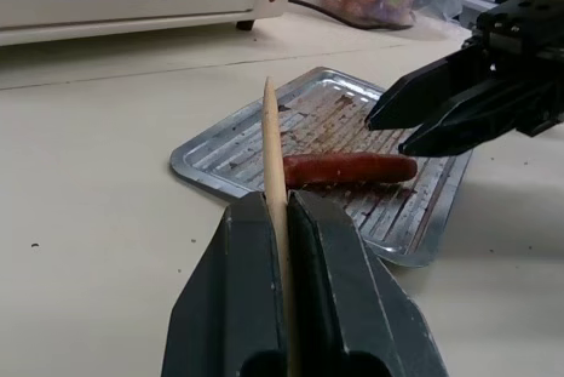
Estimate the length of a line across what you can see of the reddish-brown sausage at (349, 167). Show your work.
Physical size ≈ 1.6 cm
Edges: (349, 153), (351, 183)
Size in pixels = √((351 − 349)² + (183 − 153)²) = 30 px
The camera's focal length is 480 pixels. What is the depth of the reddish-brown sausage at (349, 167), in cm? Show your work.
Depth = focal length × physical size / size in pixels = 480 × 1.6 / 30 = 25.6 cm
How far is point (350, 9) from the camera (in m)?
0.660
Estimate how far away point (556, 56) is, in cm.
21.3
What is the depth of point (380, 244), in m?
0.228
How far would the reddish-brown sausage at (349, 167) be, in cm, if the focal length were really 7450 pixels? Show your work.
Depth = focal length × physical size / size in pixels = 7450 × 1.6 / 30 = 397.3 cm
